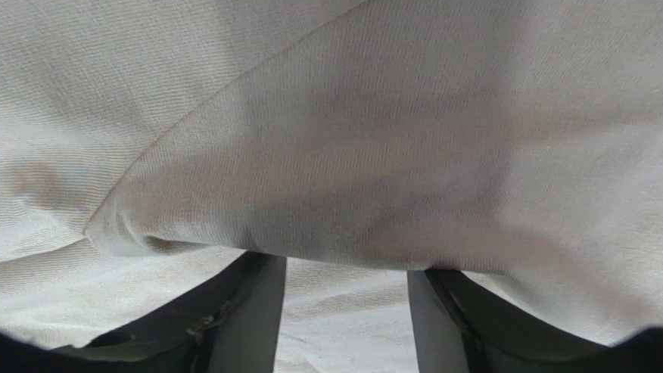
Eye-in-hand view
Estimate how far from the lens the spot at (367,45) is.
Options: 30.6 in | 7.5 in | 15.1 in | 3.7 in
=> 3.7 in
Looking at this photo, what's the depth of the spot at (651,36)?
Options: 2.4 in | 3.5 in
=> 3.5 in
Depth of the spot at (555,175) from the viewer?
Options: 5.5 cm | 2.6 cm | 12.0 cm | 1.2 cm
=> 12.0 cm
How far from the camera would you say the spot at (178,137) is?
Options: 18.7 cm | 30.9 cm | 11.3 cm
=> 11.3 cm
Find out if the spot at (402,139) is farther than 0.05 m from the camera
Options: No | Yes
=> Yes
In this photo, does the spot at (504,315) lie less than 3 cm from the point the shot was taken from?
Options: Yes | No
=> No
